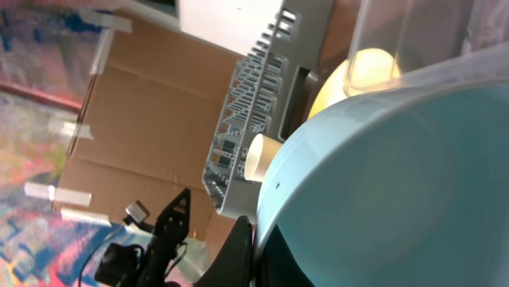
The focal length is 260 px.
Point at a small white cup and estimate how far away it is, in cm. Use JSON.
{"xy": [264, 148], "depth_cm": 39.1}
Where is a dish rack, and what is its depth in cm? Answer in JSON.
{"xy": [271, 72], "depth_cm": 49.5}
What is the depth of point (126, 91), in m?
1.02
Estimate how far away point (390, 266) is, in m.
0.13
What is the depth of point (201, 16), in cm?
87.4
